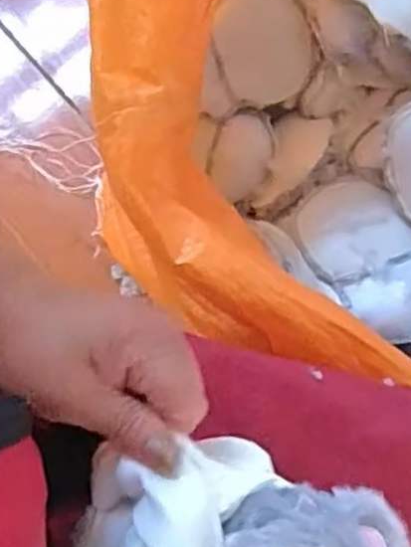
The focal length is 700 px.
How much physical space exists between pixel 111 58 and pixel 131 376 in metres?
0.32

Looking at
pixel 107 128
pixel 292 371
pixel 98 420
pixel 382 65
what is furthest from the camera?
pixel 382 65

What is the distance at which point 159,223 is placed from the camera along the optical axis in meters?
0.57

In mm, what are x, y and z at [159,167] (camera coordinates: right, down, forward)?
(-39, -91, 595)

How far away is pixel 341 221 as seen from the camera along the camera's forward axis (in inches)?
27.86

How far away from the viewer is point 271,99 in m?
0.79

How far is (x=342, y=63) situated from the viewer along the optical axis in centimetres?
74.1

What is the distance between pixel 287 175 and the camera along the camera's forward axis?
79.0 centimetres

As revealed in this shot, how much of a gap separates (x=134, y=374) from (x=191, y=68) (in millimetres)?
346

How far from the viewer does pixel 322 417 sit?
0.45 meters

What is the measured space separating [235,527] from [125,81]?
370mm

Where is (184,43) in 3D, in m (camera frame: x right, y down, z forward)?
(-0.018, -0.197, 0.586)

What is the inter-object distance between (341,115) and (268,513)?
0.56m

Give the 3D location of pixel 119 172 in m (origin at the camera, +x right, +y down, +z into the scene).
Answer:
(-0.069, -0.082, 0.566)

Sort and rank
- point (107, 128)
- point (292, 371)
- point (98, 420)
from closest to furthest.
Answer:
point (98, 420) < point (292, 371) < point (107, 128)

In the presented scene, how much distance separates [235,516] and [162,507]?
3.2 centimetres

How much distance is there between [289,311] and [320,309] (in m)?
0.03

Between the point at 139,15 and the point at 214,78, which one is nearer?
the point at 139,15

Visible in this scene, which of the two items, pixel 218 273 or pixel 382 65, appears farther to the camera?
pixel 382 65

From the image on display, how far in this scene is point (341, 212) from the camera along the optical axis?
0.71 m

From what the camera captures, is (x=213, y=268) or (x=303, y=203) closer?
(x=213, y=268)

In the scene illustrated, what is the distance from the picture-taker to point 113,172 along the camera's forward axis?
0.57m

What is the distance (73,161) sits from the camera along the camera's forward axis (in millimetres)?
948
